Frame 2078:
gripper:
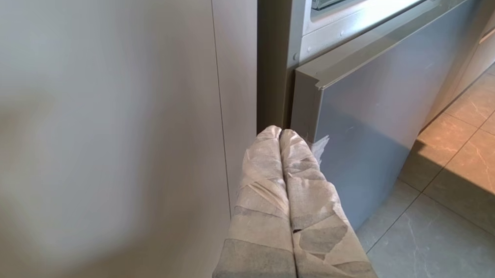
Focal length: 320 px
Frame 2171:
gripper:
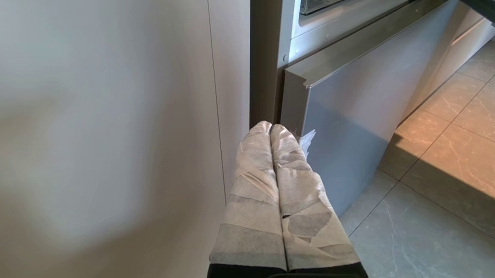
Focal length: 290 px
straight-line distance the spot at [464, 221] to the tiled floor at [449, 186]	17.2 centimeters
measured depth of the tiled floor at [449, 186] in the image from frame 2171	128.3 centimeters
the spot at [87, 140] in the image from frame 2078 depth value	31.7 centimeters
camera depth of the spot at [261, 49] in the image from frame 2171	45.2 centimeters
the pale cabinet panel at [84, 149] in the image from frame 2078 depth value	31.9 centimeters
